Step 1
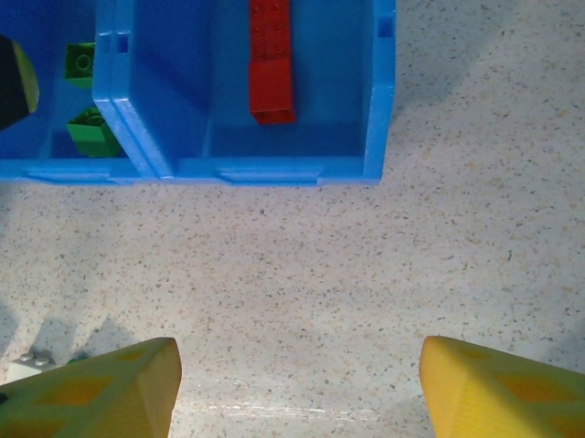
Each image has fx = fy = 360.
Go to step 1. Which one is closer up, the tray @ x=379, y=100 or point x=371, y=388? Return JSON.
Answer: {"result": "tray @ x=379, y=100"}
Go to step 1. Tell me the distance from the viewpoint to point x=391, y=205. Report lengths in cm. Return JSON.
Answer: {"result_cm": 27.9}
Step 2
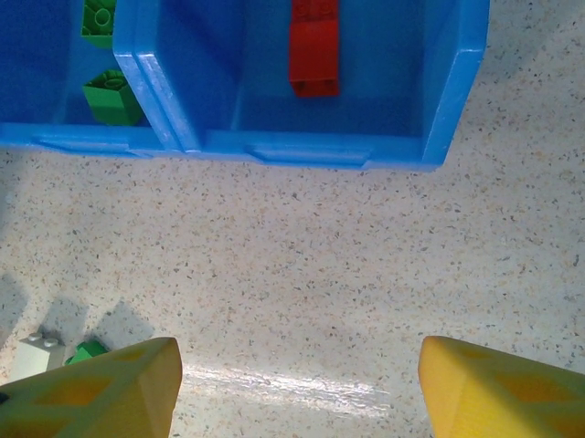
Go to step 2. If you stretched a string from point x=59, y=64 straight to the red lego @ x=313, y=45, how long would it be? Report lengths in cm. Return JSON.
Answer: {"result_cm": 21.0}
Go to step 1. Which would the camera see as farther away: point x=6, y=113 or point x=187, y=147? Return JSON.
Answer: {"result": "point x=187, y=147"}
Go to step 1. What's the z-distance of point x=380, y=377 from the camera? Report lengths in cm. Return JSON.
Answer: {"result_cm": 27.5}
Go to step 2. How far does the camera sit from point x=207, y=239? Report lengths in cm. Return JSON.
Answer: {"result_cm": 27.7}
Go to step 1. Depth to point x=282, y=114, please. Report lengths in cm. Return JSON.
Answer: {"result_cm": 27.6}
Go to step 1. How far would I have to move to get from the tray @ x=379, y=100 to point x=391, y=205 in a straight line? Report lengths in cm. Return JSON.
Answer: {"result_cm": 11.6}
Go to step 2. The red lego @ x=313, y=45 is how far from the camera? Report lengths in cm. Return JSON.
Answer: {"result_cm": 22.7}
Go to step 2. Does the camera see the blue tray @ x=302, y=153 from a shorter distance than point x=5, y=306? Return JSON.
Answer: {"result": true}
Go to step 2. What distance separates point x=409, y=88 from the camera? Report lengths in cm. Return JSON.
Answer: {"result_cm": 24.7}
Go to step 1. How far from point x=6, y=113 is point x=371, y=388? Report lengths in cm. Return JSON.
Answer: {"result_cm": 29.1}
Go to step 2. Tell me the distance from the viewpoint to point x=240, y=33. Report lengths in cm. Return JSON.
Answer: {"result_cm": 25.9}
